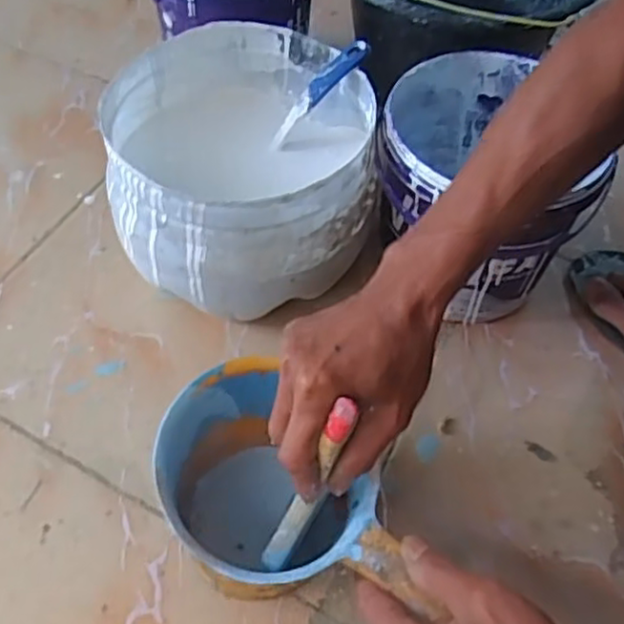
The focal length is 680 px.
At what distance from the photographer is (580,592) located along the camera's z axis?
53.5cm

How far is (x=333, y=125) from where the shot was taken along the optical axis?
64.3cm

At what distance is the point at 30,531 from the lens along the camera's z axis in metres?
0.540

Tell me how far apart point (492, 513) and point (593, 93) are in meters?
0.333

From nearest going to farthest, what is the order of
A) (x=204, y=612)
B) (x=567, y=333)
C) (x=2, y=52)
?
1. (x=204, y=612)
2. (x=567, y=333)
3. (x=2, y=52)

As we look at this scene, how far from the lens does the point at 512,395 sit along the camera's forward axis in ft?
2.028

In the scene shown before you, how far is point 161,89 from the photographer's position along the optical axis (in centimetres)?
62.1

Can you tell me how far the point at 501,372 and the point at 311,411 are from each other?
302mm

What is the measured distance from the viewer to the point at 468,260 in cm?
39.3

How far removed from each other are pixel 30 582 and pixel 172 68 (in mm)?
435

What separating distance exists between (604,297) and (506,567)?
0.849 feet

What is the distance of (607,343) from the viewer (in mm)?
647

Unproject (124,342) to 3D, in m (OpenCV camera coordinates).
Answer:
(-0.171, 0.023, 0.628)

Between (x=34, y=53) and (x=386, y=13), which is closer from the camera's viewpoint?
(x=386, y=13)

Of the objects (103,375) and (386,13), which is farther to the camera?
(386,13)

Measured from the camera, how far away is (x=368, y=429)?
0.400 meters

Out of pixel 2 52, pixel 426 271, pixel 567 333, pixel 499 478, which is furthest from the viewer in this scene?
pixel 2 52

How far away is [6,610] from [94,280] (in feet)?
0.920

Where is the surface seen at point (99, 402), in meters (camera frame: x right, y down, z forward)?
(-0.183, 0.073, 0.599)

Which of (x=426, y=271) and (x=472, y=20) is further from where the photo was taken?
(x=472, y=20)

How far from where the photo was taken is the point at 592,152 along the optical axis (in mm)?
400

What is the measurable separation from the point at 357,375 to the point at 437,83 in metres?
0.339

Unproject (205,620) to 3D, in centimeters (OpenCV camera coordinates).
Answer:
(-7.6, 21.3, 52.0)
